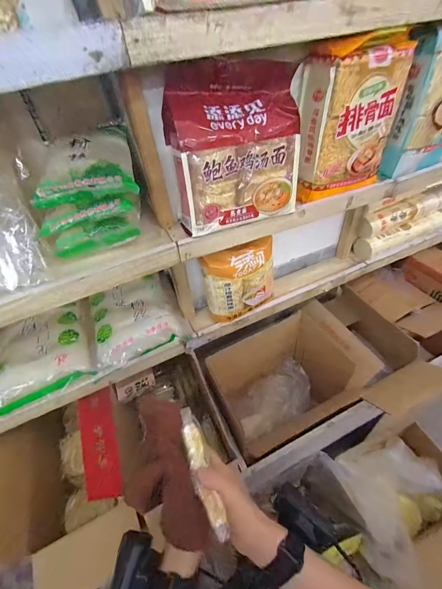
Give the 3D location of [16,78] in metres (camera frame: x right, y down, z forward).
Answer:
(-0.213, -0.225, 0.286)

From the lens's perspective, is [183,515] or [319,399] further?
[319,399]

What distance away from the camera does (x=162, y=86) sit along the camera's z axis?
408mm

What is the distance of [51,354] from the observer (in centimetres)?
60.1

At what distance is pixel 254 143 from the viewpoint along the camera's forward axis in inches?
17.46

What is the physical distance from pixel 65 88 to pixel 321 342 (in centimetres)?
82.1

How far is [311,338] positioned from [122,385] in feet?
1.75

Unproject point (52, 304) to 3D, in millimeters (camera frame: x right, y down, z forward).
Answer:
(-278, 16, 454)

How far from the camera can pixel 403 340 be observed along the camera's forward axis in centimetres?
76.0

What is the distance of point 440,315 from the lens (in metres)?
0.83

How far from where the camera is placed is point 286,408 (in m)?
0.79

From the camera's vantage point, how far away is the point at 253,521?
31.8 centimetres

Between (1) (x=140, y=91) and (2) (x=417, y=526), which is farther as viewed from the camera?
(2) (x=417, y=526)

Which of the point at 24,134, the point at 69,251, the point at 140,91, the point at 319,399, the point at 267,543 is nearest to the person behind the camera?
the point at 267,543

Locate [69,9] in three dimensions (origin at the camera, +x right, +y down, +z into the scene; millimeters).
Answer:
(-179, -335, 323)

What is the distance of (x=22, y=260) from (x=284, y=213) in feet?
1.51

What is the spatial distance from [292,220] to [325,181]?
103 mm

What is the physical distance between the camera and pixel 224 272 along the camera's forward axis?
596 millimetres

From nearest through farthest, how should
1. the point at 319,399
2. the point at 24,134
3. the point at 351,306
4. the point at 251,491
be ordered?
1. the point at 24,134
2. the point at 251,491
3. the point at 319,399
4. the point at 351,306

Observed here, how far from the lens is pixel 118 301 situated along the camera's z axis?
69.2cm

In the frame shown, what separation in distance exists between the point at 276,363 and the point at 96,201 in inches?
27.55

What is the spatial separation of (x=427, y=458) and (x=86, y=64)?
1273 millimetres
